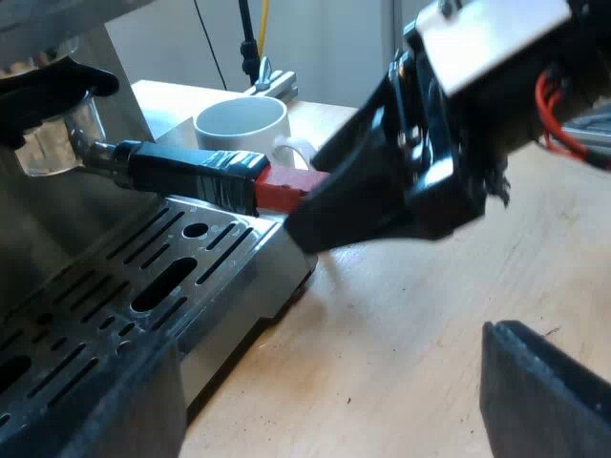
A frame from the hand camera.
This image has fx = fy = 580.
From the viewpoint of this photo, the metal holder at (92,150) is 316mm away.
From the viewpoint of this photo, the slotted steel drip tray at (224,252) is 396mm away.
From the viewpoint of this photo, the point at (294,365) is 383mm away.
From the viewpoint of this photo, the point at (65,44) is 289mm away.
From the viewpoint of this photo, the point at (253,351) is 397mm away.
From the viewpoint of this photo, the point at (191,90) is 815mm away.
